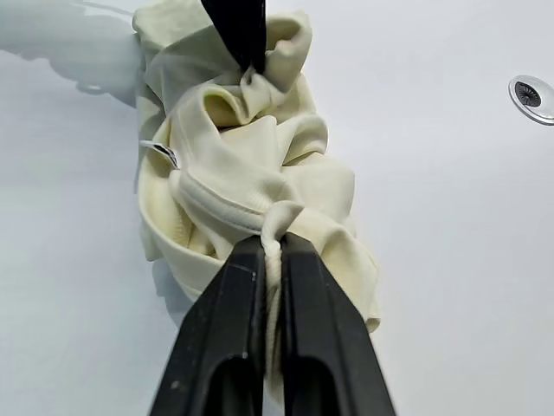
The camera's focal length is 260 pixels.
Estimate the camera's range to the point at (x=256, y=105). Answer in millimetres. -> approximately 148 mm
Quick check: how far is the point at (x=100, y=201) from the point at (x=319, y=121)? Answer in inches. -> approximately 5.6 in
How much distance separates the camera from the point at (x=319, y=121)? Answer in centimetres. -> approximately 15.8 cm
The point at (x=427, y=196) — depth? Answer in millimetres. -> approximately 189 mm
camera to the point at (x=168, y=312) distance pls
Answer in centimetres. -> approximately 14.3 cm
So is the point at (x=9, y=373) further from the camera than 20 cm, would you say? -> nope
